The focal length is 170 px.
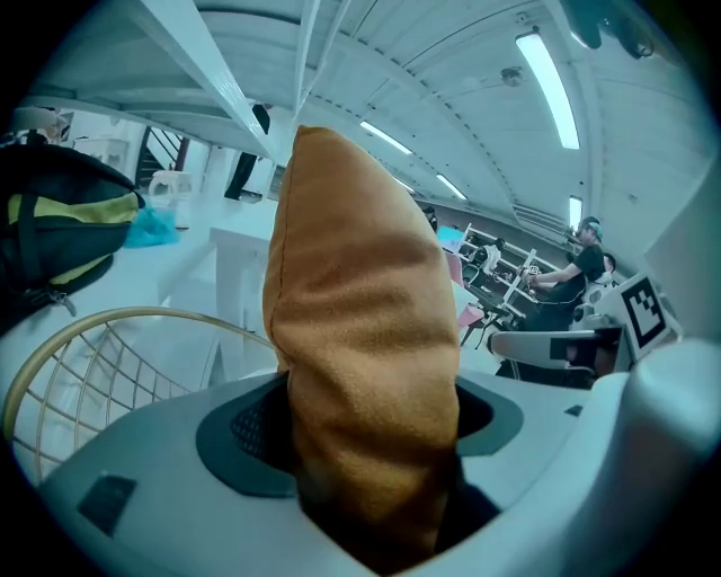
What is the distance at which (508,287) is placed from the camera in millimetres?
3332

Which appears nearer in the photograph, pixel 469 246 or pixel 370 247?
pixel 370 247

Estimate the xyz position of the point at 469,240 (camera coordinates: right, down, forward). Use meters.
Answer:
(3.030, -1.291, 4.303)

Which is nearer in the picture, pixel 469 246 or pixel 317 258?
pixel 317 258

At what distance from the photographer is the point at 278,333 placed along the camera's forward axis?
0.303 ft

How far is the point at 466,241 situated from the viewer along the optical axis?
4342mm

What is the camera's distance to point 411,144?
3.193m

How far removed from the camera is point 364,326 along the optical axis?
88mm

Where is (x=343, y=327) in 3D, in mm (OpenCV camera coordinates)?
(-11, 22, 89)

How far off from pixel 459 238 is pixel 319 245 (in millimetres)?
5385

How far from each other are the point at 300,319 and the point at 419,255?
0.262 feet

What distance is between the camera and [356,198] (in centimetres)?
10.2

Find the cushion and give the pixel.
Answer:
(361,373)

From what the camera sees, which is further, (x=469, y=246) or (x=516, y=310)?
(x=469, y=246)

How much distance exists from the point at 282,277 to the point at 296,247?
21mm

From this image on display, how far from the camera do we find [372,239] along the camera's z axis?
99 millimetres

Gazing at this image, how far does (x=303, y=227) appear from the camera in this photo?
0.101 metres

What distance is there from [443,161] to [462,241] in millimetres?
2244
